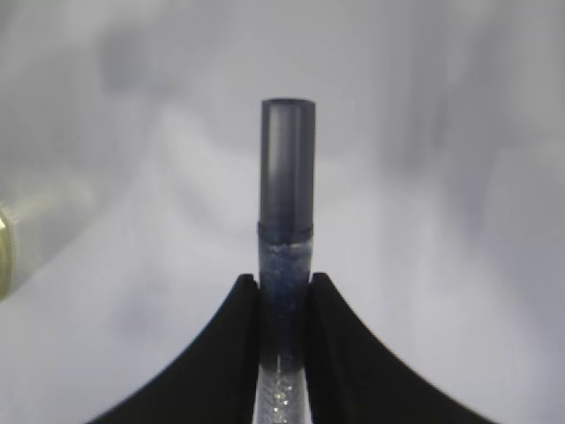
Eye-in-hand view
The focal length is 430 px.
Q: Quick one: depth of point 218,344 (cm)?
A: Roughly 8.2 cm.
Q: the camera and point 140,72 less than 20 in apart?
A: Yes.
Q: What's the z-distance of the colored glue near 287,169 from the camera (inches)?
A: Roughly 3.8 in.
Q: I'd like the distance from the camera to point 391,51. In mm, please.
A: Roughly 186 mm.
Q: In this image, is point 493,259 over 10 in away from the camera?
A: No.
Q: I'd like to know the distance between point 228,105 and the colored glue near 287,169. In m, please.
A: Roughly 0.118 m.
